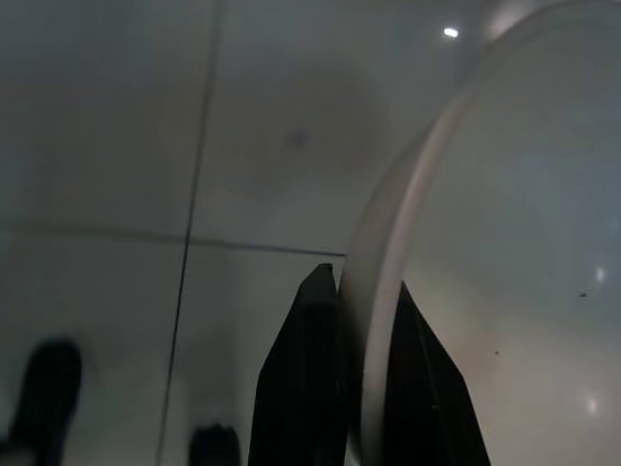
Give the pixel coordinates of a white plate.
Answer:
(522, 247)

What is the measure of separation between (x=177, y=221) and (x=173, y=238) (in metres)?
0.025

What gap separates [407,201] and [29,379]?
0.682 meters

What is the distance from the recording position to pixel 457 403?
68 mm

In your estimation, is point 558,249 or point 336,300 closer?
point 336,300

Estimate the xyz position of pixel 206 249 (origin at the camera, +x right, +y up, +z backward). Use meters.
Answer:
(-0.149, -0.024, -0.657)

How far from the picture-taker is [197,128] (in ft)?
2.302

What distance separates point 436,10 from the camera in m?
0.846

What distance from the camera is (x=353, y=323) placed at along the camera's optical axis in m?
0.077

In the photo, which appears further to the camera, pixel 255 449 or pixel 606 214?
pixel 606 214

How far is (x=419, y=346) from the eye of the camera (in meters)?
0.073

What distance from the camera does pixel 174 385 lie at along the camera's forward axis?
2.087 ft

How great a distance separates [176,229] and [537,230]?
0.575m

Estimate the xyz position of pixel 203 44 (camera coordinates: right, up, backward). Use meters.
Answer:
(-0.176, 0.309, -0.740)

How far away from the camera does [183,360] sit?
63.8cm

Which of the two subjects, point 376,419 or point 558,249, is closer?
point 376,419

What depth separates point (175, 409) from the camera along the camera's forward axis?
0.636m

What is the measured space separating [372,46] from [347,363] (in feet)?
2.736
